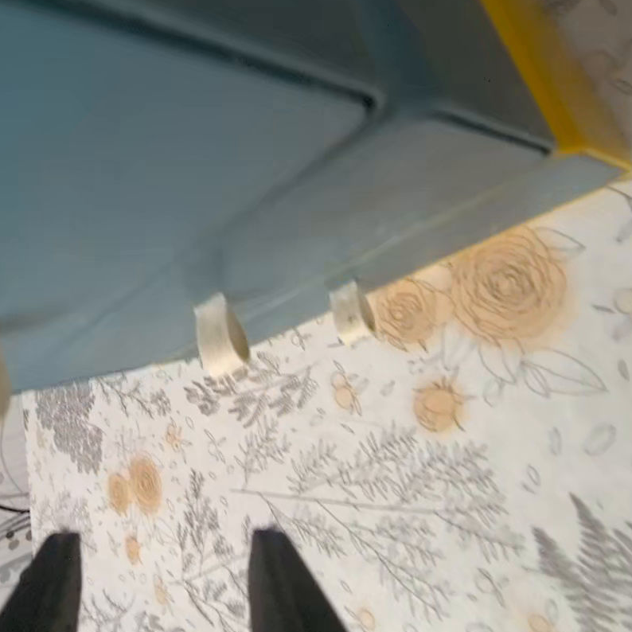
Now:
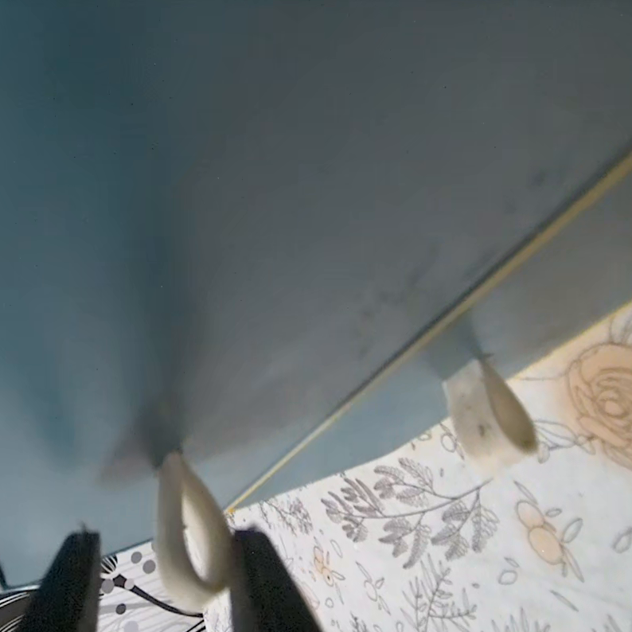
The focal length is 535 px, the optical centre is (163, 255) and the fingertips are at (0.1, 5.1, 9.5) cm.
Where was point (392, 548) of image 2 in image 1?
[237, 415]
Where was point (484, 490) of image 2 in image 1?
[313, 368]
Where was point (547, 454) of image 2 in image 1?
[357, 343]
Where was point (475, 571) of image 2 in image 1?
[295, 420]
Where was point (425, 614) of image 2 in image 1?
[253, 456]
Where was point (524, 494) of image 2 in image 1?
[338, 368]
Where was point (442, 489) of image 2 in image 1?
[284, 370]
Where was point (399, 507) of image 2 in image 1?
[250, 386]
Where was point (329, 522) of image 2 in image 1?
[187, 404]
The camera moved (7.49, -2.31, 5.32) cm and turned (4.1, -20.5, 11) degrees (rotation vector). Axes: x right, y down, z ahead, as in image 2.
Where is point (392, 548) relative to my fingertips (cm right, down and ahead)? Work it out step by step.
Match in image 1: (237, 415)
Lens distortion: small
Corrected for the turn = (237, 415) rotated by (-4.1, 20.5, -11) degrees = (496, 443)
Shift in y = 443 - 548 = -105 px
Pixels from centre = 443 - 255 = 188 px
Depth = (focal length * move down - pixels from centre * move ahead) / shift = (535 * (-2.31) - 188 * 5.32) / (-105) = (-1235.85 - 1000.16) / (-105) = -2236.01 / (-105) = 21.3 cm
Right of the camera ~ 9.1 cm
Down from the camera ~ 10.9 cm
Offset = (right, down, depth) - fingertips = (9.1, 10.9, 21.3) - (0.1, 5.1, 9.5) = (9.0, 5.8, 11.8) cm
Is that point where the fingertips would close? no
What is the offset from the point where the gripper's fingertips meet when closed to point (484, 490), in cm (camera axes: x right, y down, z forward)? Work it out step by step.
Match in image 1: (313, 368)
Lens distortion: small
Corrected for the turn = (313, 368) rotated by (-4.1, 20.5, -11) degrees = (588, 377)
Shift in y = 377 - 490 = -113 px
Pixels from centre = 377 - 255 = 122 px
Depth = (focal length * move down - pixels from centre * move ahead) / shift = (535 * (-2.31) - 122 * 5.32) / (-113) = (-1235.85 - 649.04) / (-113) = -1884.89 / (-113) = 16.7 cm
Right of the camera ~ 10.0 cm
Down from the camera ~ 6.9 cm
Offset = (right, down, depth) - fingertips = (10.0, 6.9, 16.7) - (0.1, 5.1, 9.5) = (9.9, 1.8, 7.2) cm
Is that point where the fingertips would close? no
